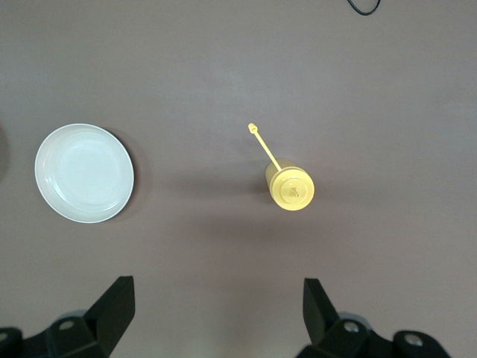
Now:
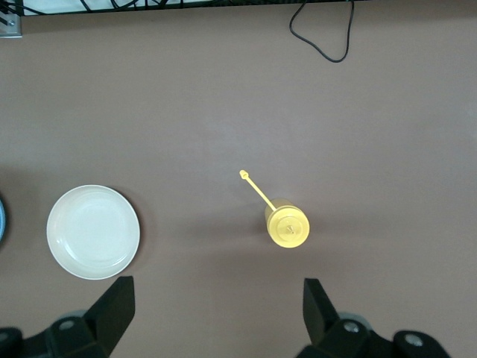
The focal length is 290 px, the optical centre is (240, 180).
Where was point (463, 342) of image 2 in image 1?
[439, 313]
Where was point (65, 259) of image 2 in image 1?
[54, 199]
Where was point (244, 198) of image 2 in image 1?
[246, 155]
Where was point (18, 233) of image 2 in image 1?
[3, 168]
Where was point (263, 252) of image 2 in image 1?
[259, 212]
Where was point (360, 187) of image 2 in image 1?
[367, 156]
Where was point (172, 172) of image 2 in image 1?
[172, 119]
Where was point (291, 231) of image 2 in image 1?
[296, 194]
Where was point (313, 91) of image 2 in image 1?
[334, 45]
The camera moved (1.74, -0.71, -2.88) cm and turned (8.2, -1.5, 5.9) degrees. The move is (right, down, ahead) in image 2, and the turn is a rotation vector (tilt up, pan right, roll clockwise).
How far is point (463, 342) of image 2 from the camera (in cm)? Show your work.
Same point in image 1: (439, 313)
Lens distortion: small
With the camera's turn undone = (439, 313) rotated by (-8.2, 1.5, -5.9) degrees = (483, 346)
Parallax in x = 483 − 463 = 20 px
Pixels from centre = 483 − 240 = 243 px
Depth = (focal length × move right − pixels from centre × move ahead) ÷ parallax = (290 × 1.74 − 243 × (-2.88)) ÷ 20 = (504.6 − (-699.84)) ÷ 20 = 1204.44 ÷ 20 = 60.2 cm
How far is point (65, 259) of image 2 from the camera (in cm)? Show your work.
Same point in image 1: (54, 199)
Lens distortion: small
With the camera's turn undone = (54, 199) rotated by (-8.2, 1.5, -5.9) degrees = (65, 260)
Parallax in y = 260 − 259 = 1 px, too small to triangulate
Depth ≈ 60.6 cm
